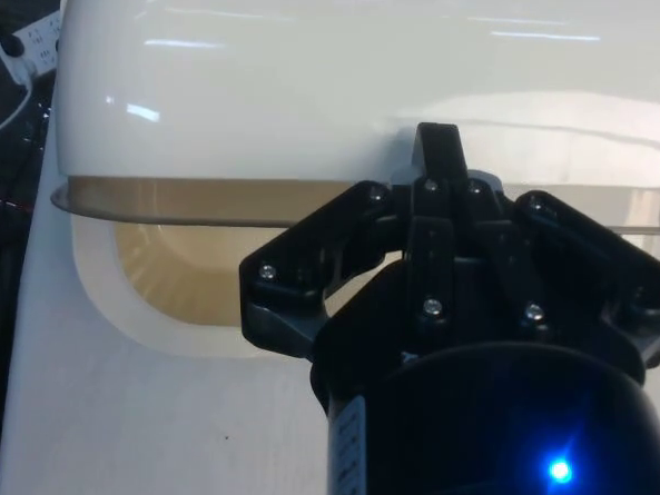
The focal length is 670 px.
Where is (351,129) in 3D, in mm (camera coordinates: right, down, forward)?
(8, -46, 264)

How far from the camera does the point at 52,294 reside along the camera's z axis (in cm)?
53.9

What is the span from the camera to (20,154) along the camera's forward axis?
1286mm

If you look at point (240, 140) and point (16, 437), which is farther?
point (16, 437)

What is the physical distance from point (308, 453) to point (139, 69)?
0.405 meters

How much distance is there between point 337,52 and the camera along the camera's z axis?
259 mm

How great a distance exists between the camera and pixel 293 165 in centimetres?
26.6

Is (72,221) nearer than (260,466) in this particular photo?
Yes

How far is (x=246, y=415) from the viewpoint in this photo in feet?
1.860

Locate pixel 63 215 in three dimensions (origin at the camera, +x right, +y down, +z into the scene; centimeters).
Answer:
(-20.6, -2.5, 52.9)

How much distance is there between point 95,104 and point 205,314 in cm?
20.2

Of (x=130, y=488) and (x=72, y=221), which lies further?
(x=130, y=488)

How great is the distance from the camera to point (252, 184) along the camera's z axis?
26.7 centimetres

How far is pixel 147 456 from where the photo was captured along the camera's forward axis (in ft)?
1.865

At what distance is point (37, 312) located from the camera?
0.541 meters

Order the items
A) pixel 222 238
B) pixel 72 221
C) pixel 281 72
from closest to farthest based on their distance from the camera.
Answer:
pixel 281 72, pixel 72 221, pixel 222 238

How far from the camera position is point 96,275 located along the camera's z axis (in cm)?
39.4

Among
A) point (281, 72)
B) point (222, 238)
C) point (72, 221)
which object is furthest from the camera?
point (222, 238)

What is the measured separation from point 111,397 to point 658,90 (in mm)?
460

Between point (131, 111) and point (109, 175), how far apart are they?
2.6 centimetres

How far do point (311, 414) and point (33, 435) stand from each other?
22.7 centimetres

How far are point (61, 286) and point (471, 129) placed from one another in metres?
0.388

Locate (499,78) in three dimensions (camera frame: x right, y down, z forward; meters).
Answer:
(0.065, -0.065, 0.264)
